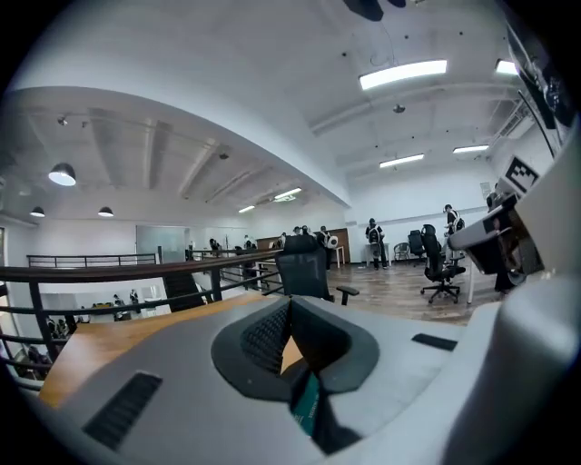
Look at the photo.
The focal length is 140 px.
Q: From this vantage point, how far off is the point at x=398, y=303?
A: 164.7 centimetres
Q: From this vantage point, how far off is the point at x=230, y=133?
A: 111.2 centimetres
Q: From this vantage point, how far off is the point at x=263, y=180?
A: 487.1 centimetres
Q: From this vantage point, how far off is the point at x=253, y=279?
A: 125.9 centimetres
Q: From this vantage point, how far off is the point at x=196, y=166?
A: 350.1 centimetres
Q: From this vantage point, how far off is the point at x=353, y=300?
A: 212.7 centimetres
